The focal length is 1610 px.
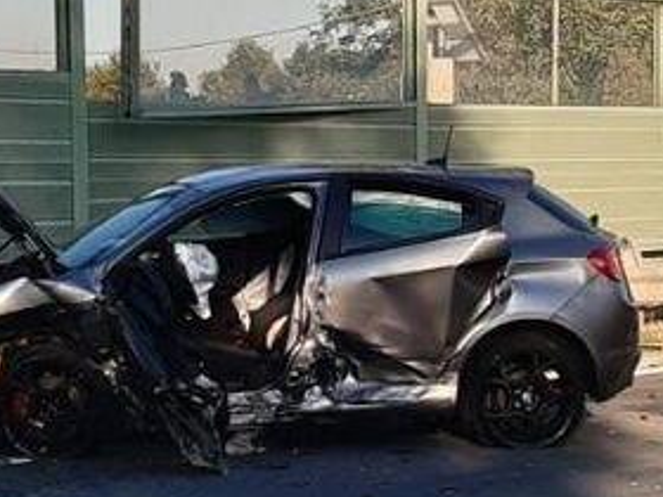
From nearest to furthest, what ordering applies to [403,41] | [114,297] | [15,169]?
[114,297], [15,169], [403,41]

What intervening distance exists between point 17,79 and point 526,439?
4.27 metres

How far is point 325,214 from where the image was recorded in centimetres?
853

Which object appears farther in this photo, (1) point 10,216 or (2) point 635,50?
(2) point 635,50

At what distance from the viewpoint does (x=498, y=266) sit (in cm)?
870

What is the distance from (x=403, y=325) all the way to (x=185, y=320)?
114cm

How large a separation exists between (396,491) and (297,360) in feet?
3.08

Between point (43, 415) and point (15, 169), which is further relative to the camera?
point (15, 169)

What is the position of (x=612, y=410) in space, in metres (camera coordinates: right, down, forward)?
(1.74, 1.00, 10.08)

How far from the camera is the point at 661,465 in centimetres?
838

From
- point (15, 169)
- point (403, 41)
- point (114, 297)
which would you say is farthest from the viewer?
point (403, 41)

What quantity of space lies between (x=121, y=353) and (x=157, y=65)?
3932 millimetres

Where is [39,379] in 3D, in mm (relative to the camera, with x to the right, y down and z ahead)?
(-1491, 670, 8188)

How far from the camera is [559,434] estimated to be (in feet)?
29.0

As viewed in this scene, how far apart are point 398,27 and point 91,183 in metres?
3.26

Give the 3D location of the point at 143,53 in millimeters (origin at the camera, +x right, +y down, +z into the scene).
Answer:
(-1323, -1373, 11288)

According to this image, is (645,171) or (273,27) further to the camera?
(645,171)

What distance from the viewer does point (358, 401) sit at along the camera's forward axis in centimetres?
836

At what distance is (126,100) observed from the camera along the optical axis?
443 inches

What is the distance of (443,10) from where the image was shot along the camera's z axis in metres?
13.4

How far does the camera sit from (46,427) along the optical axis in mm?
8239

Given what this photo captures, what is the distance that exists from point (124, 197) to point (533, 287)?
363cm

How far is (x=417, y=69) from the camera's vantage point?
42.8ft
